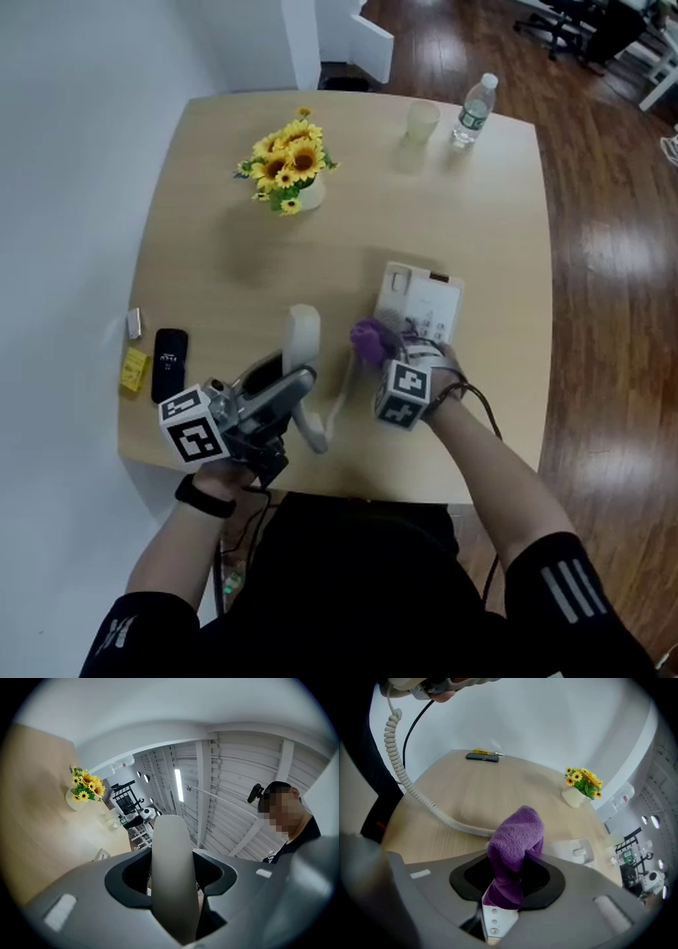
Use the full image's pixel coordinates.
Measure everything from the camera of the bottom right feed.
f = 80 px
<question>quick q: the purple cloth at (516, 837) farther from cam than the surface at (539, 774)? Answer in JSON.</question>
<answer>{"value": false}</answer>
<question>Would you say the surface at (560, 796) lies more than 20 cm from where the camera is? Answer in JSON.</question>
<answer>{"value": true}</answer>
